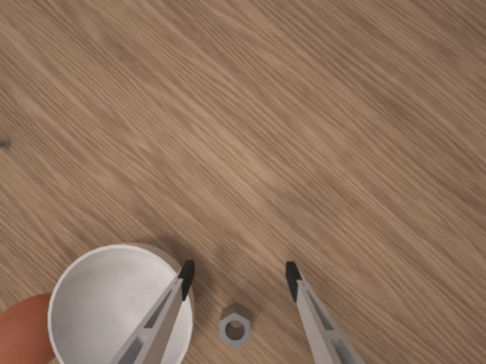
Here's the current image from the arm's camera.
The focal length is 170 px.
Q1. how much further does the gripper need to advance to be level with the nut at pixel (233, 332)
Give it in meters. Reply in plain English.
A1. The approach-axis offset between the TCP and the nut at pixel (233, 332) is 0.025 m.

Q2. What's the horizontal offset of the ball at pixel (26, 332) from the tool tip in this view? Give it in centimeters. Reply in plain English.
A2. Centering the tool tip on the ball at pixel (26, 332) calls for a sideways translation of 18.7 cm left.

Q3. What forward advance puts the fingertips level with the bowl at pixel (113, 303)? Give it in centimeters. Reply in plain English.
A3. The remaining forward travel before the fingers are even with the bowl at pixel (113, 303) is 3.6 cm.

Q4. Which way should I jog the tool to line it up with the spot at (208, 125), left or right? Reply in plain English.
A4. With the gripper as reference, the spot at (208, 125) sits to the left.

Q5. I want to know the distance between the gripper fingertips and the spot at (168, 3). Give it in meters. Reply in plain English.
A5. The gap between the jaw tips and the spot at (168, 3) is about 0.312 m.

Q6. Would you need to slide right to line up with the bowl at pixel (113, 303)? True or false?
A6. False.

